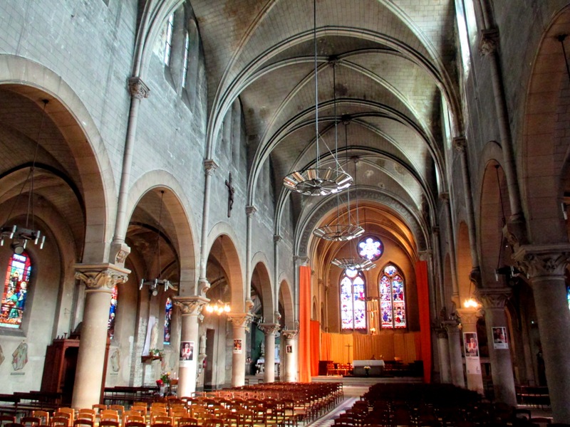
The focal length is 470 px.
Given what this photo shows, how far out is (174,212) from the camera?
1493 cm

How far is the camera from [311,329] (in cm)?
3306

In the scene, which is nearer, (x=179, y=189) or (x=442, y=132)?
(x=179, y=189)

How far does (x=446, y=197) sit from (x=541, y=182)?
11151mm

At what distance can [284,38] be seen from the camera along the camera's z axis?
18172mm

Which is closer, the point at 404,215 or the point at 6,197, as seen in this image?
the point at 6,197

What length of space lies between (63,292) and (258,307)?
81.8 feet

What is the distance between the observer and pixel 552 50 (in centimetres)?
754

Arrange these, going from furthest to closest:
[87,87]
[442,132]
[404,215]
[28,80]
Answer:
[404,215]
[442,132]
[87,87]
[28,80]

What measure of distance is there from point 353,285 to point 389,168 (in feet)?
54.9

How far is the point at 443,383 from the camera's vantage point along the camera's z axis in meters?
24.7

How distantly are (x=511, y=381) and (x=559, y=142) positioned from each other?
6.70m

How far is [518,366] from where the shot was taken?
26391 mm

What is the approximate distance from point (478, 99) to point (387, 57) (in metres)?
8.08

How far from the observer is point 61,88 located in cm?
914

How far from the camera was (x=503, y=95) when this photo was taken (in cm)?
992

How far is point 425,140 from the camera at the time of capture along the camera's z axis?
68.4 ft

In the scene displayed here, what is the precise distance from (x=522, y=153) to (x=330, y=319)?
3562cm

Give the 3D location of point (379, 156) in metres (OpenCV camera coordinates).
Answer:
(5.64, -3.43, 28.00)

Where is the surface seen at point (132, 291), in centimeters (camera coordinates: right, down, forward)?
(-750, 383, 2300)

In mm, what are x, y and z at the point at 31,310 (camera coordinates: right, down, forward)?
(-8948, 3436, 16547)

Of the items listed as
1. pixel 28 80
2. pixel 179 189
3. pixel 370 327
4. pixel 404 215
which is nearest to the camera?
pixel 28 80
